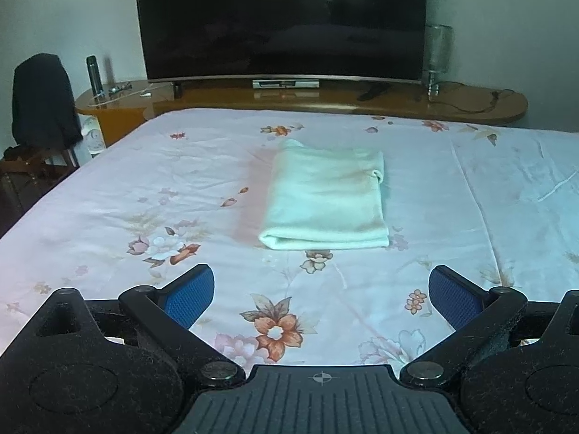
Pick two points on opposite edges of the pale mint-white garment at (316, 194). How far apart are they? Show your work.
Actual size ≈ 19.2 cm
Edge pixels: (267, 194), (382, 194)
Apparent size = 382 - 267 = 115 px
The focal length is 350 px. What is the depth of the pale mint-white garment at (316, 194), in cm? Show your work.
Distance from the camera = focal length × actual size / apparent size = 350 × 19.2 / 115 = 58.4 cm
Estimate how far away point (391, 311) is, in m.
0.404
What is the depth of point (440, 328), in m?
0.375
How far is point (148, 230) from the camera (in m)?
0.517
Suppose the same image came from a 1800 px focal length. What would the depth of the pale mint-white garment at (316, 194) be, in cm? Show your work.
Distance from the camera = focal length × actual size / apparent size = 1800 × 19.2 / 115 = 300.5 cm
